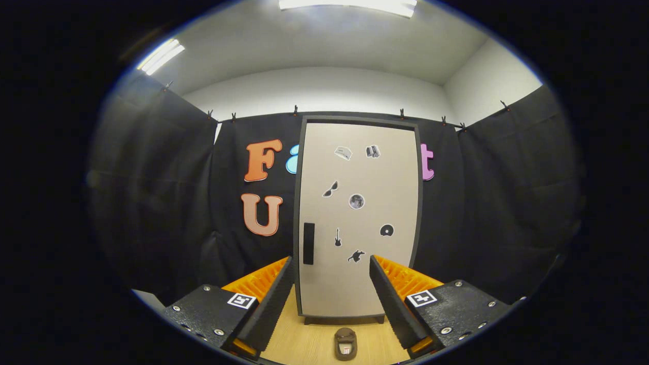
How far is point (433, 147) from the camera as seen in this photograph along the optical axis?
1.024m

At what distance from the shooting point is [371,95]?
1.585m

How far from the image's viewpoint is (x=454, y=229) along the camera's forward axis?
87.9 centimetres

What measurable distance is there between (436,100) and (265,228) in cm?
240.9

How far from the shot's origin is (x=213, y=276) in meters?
0.896

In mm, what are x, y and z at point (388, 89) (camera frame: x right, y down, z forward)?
(729, -1271, 1591)

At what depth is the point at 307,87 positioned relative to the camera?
1643 mm

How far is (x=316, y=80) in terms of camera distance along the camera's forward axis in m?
1.658

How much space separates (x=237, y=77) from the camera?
1775 mm

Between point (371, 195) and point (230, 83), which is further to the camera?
point (230, 83)

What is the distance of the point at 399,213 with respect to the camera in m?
0.451

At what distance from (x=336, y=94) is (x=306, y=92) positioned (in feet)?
1.094

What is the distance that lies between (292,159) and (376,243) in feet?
2.756

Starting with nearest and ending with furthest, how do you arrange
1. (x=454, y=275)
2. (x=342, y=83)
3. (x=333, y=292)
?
1. (x=333, y=292)
2. (x=454, y=275)
3. (x=342, y=83)

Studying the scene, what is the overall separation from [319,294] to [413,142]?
65.1 centimetres

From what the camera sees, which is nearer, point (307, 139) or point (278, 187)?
point (307, 139)

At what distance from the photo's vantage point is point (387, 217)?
1.485ft

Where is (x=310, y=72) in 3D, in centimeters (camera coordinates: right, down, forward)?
(-19.3, -159.2, 168.8)

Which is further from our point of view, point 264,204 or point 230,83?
point 230,83

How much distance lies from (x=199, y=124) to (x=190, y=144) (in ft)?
0.725

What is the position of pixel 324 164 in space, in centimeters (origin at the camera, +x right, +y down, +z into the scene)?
(0.1, -5.9, 48.5)

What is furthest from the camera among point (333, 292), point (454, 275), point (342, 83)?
point (342, 83)

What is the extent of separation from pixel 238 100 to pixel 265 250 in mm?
1961
